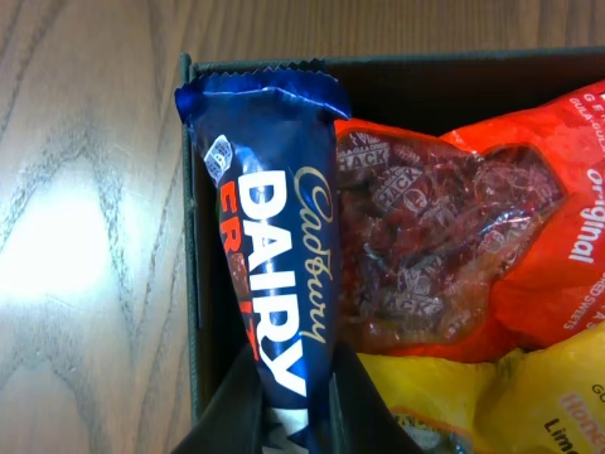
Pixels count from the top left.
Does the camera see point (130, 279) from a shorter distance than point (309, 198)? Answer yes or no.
No.

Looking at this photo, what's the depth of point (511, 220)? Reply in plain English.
From where the picture was taken, point (511, 220) is about 134 mm away.

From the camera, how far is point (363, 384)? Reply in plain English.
Seen from the camera, point (363, 384) lies at a depth of 67 mm.

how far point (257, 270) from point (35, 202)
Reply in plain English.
As the crow flies, point (257, 270) to point (35, 202) is 166 mm.

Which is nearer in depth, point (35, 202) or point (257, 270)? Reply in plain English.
Between point (35, 202) and point (257, 270), the lens is nearest to point (257, 270).

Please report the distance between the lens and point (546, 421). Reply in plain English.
Measured from the camera, point (546, 421) is 124 mm away.

